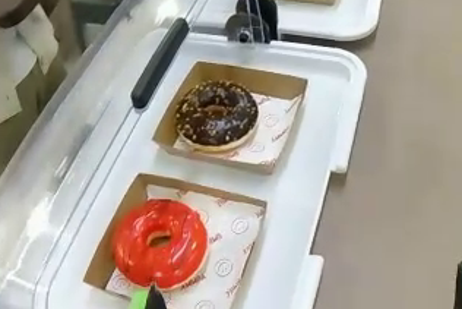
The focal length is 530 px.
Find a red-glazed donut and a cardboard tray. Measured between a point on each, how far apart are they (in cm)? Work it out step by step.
Red-glazed donut: at (168, 264), depth ≈ 46.1 cm
Cardboard tray: at (269, 84), depth ≈ 61.6 cm
Difference in the image plane ≈ 19.7 cm
Depth difference = 61.6 − 46.1 = 15.5 cm
Straight-line distance = √(difference in the image plane² + depth difference²) = √(19.7² + 15.5²) = 25.1 cm
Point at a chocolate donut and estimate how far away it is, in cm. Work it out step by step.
Location: (217, 113)
Edges: (176, 116), (258, 116)
Size in the image = 258 − 176 = 82 px
Real size ≈ 9.1 cm
Distance from the camera = focal length × real size ÷ size in the image = 530 × 9.1 ÷ 82 = 58.8 cm
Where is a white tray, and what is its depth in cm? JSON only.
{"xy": [347, 21], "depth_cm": 69.3}
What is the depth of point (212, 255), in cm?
50.0
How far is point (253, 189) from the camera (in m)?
0.544
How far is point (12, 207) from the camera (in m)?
0.346
